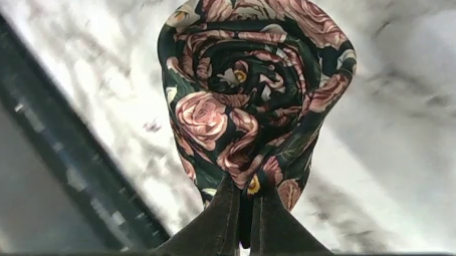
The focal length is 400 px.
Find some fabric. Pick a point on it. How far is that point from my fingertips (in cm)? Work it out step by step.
Where the fingertips would meet: pixel (252, 182), depth ≈ 14.9 cm
Fabric: pixel (258, 63), depth ≈ 14.3 cm
Forward = object depth - fingertip depth = 14.3 - 14.9 = -0.6 cm
Right of the fingertips ≈ 0.2 cm
Down from the fingertips ≈ -4.4 cm
Total distance = √(forward² + right² + down²) = √((-0.6)² + 0.2² + (-4.4)²) = 4.4 cm
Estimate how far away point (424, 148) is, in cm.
23.4
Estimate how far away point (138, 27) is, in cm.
34.1
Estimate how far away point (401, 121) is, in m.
0.236
